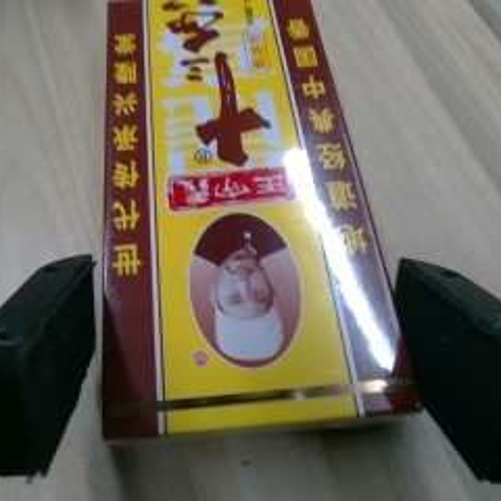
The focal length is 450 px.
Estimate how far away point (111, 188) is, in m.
0.10
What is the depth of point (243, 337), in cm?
8.7
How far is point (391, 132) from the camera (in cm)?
13.5
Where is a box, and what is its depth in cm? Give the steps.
Pixel: (251, 335)
Endpoints: (105, 219), (370, 219)
Size in the image = 370 - 105 = 265 px
Real size ≈ 5.5 cm
Distance from the camera = focal length × real size / size in the image = 450 × 5.5 / 265 = 9.3 cm
